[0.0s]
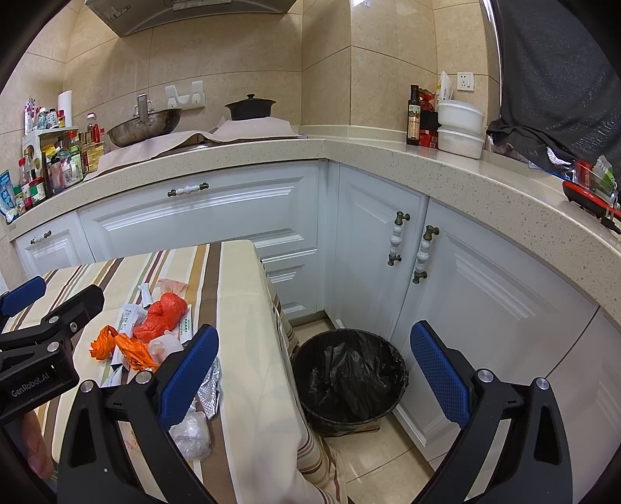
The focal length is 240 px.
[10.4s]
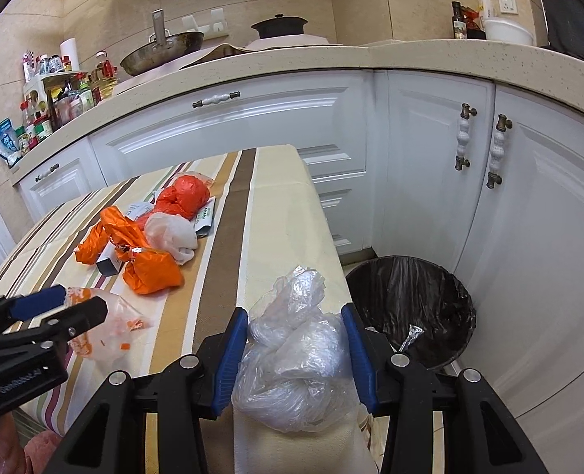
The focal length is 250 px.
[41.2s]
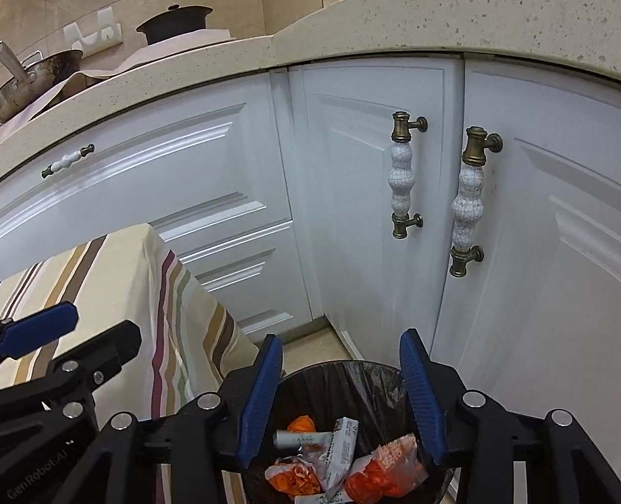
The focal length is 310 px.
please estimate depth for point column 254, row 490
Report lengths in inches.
11.6 inches
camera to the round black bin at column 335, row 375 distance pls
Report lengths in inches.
16.6 inches
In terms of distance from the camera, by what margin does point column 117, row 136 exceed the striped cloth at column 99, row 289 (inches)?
6.5 inches
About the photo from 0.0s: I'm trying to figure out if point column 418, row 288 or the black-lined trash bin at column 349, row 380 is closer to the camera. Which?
Point column 418, row 288
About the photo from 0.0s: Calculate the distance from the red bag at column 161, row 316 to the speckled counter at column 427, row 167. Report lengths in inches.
18.4 inches
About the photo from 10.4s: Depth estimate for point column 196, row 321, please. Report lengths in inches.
6.4 inches
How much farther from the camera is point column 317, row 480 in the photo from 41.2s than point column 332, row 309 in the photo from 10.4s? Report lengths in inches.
7.4 inches
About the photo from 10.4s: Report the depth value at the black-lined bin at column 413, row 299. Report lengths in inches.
19.1 inches
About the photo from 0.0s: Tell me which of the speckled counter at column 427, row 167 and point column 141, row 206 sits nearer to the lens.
The speckled counter at column 427, row 167
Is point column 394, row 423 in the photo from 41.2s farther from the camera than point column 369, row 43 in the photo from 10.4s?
No
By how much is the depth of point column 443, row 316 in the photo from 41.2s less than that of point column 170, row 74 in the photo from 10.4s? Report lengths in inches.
6.2 inches
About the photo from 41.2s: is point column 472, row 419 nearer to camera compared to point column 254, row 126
Yes
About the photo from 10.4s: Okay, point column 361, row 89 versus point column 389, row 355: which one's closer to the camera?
Point column 389, row 355
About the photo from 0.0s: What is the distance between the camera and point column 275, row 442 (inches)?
7.3 inches
